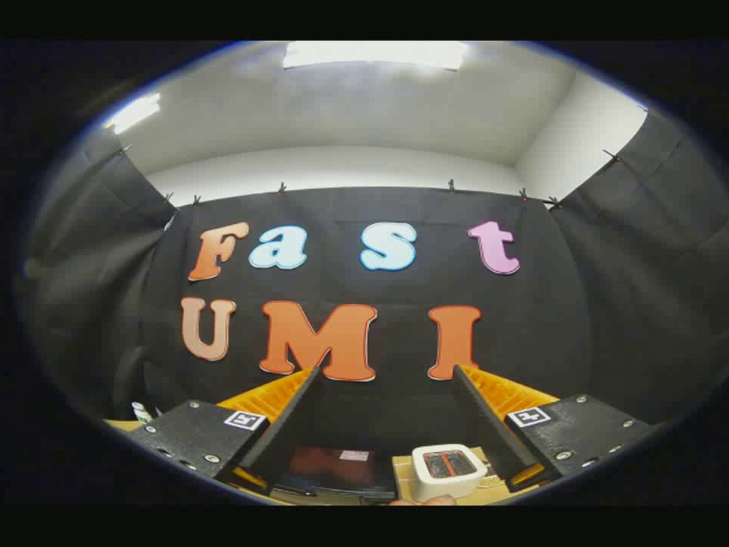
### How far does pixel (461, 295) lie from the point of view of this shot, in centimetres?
around 73 centimetres

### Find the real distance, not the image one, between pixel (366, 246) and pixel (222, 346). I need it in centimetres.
around 63 centimetres

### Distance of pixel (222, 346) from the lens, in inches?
around 28 inches

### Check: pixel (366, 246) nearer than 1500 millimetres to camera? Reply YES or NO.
YES

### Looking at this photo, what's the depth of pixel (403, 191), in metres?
around 0.91 metres

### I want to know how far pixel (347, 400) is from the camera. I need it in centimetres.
around 62 centimetres

